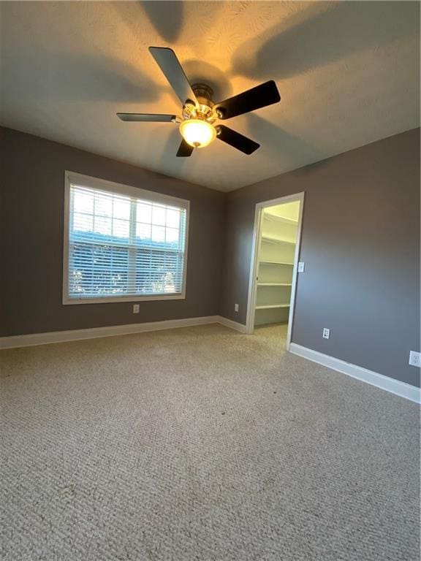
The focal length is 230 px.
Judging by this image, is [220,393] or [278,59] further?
[220,393]

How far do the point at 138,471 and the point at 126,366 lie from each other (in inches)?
48.8

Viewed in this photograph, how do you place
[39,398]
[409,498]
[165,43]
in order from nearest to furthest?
[409,498], [165,43], [39,398]

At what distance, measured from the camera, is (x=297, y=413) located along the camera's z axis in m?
1.70

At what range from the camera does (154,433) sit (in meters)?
1.42

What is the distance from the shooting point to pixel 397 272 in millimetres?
2113

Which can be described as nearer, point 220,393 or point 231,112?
point 231,112

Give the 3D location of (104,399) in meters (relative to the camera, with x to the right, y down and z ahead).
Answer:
(-0.81, 0.91, 1.74)

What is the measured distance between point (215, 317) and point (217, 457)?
9.78 feet

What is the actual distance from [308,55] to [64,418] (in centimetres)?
280

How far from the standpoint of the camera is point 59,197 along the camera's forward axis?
2705mm

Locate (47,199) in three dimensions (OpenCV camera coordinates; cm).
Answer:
(-190, -94, 265)

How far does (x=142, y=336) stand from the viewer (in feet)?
10.6

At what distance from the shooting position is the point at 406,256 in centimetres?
206

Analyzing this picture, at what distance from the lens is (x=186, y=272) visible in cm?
381

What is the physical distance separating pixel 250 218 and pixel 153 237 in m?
1.55

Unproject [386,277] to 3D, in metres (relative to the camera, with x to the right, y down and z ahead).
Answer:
(1.69, -0.03, 2.18)

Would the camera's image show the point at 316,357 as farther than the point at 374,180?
Yes

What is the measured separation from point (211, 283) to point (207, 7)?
3293 millimetres

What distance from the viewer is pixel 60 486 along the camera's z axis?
1062 mm

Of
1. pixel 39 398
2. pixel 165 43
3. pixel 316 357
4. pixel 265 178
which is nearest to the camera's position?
pixel 165 43

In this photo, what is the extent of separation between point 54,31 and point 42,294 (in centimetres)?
238

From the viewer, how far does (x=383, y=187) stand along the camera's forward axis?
86.7 inches
